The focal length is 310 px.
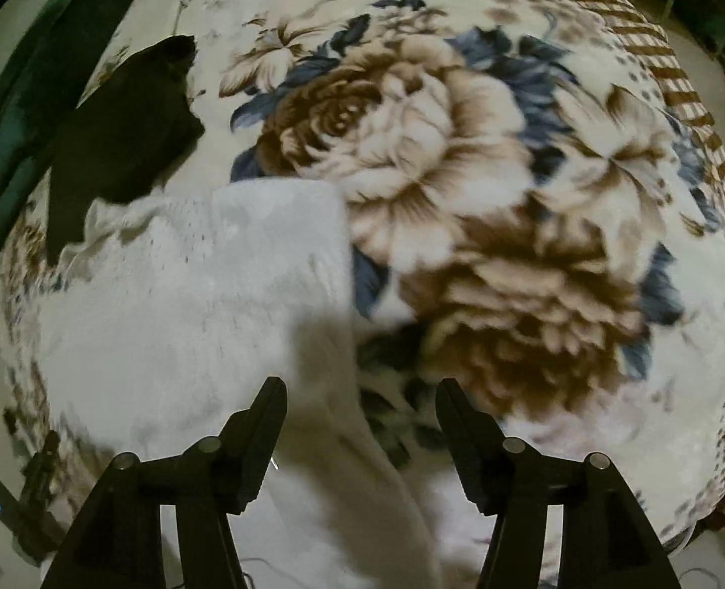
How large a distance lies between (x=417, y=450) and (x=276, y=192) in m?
0.201

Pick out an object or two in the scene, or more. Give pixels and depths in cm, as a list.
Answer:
- white garment [202,304]: 22.4 cm

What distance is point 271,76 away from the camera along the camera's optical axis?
0.221 metres

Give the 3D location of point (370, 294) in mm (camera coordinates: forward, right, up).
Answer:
(200, 5, 0)

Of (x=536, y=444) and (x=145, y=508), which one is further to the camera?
(x=536, y=444)

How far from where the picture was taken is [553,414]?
6.44 inches

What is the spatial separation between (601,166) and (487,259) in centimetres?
11.9

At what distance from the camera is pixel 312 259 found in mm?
199

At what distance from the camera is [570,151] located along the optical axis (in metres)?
0.164

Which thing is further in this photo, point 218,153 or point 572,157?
point 218,153

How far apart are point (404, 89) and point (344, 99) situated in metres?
0.046

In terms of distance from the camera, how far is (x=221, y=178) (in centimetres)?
22.9

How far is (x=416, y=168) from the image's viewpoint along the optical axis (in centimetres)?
19.4

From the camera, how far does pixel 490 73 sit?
17.7cm

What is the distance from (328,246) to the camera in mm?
197

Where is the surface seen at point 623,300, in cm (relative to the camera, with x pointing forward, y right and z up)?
(15.4, 17.5, -0.2)

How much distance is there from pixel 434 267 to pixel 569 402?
0.129m

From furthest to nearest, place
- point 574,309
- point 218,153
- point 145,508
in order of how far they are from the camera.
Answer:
point 218,153
point 574,309
point 145,508
